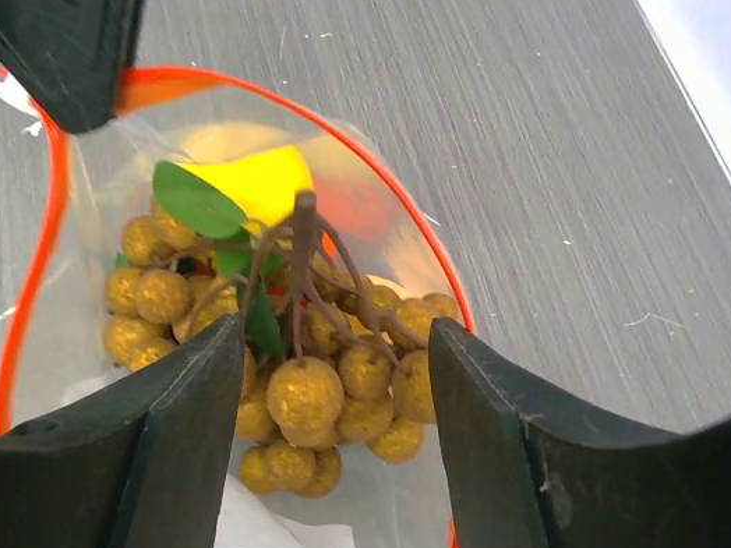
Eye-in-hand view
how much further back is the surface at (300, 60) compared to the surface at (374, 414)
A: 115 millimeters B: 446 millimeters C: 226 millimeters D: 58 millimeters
C: 226 millimeters
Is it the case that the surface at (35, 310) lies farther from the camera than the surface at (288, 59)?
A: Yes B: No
B: No
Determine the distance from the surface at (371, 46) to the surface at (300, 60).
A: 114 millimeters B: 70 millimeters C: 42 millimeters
B: 70 millimeters
